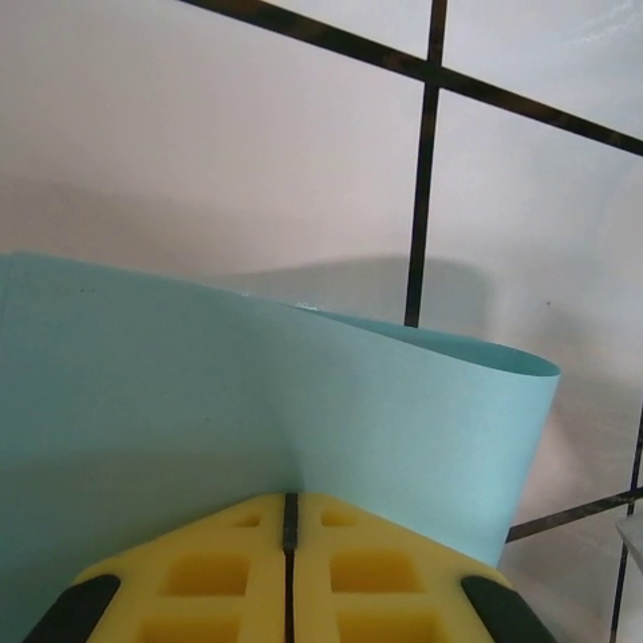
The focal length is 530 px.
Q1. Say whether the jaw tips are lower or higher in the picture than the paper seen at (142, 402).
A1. lower

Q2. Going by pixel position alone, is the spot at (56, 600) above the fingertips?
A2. no

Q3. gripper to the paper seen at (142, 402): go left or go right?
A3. left

